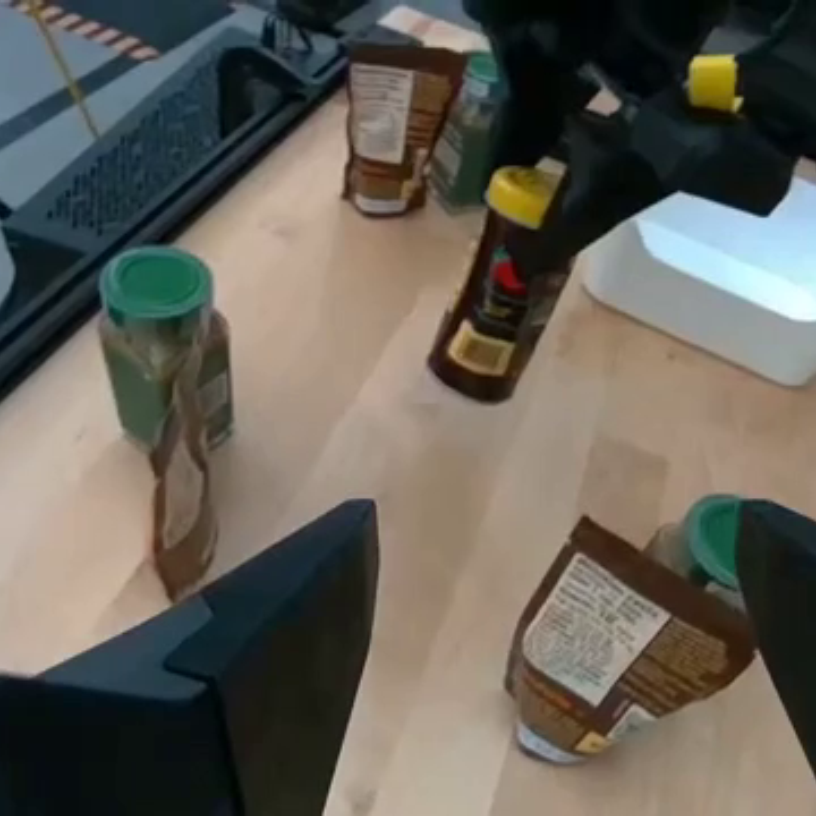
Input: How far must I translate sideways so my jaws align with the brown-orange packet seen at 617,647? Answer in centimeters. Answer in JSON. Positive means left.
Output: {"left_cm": -3.9}
